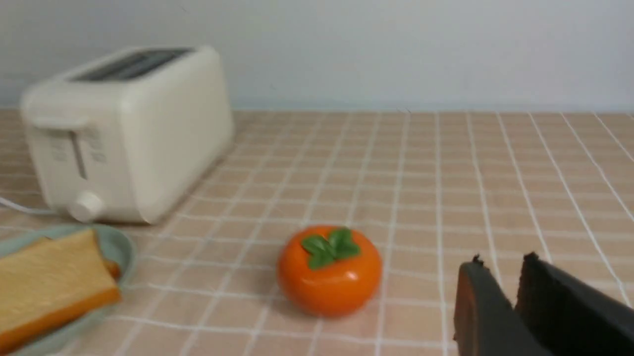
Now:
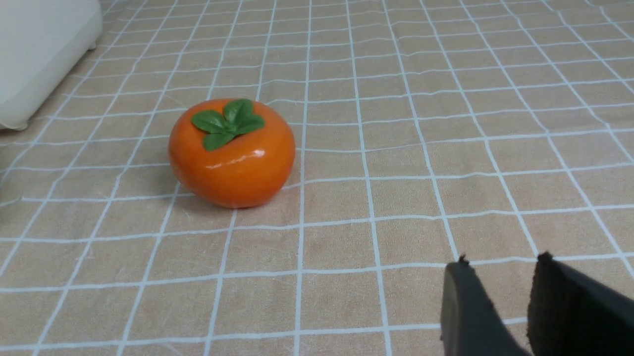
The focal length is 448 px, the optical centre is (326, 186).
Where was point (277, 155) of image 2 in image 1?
[367, 280]
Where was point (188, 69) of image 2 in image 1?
[294, 184]
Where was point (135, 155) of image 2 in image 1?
[242, 256]
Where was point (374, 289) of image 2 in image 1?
out of view
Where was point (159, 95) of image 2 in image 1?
[267, 204]
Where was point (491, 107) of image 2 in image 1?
[571, 252]
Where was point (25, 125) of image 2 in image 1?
[159, 221]
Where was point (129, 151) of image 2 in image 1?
[237, 252]
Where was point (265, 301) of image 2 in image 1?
out of view
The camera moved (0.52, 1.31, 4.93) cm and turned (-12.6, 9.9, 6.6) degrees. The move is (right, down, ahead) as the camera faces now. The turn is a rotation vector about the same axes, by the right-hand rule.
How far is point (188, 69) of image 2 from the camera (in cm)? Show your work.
In image 1: (294, 184)
Lens distortion: small
Corrected for the turn = (294, 184) rotated by (12.6, -9.9, -6.6) degrees = (207, 91)
Disparity in y = 91 − 69 = 22 px
Pixels from centre = 91 − 186 = -95 px
Depth = (focal length × move down − pixels from centre × move ahead) / disparity = (448 × 1.31 − (-95) × 4.93) / 22 = (586.88 − (-468.35)) / 22 = 1055.23 / 22 = 48.0 cm
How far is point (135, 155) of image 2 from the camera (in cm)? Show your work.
In image 1: (242, 256)
Lens distortion: small
Corrected for the turn = (242, 256) rotated by (12.6, -9.9, -6.6) degrees = (163, 172)
Disparity in x = 163 − 135 = 28 px
Pixels from centre = 163 − 326 = -163 px
Depth = (focal length × move right − pixels from centre × move ahead) / disparity = (448 × 0.52 − (-163) × 4.93) / 28 = (232.96 − (-803.59)) / 28 = 1036.55 / 28 = 37.0 cm
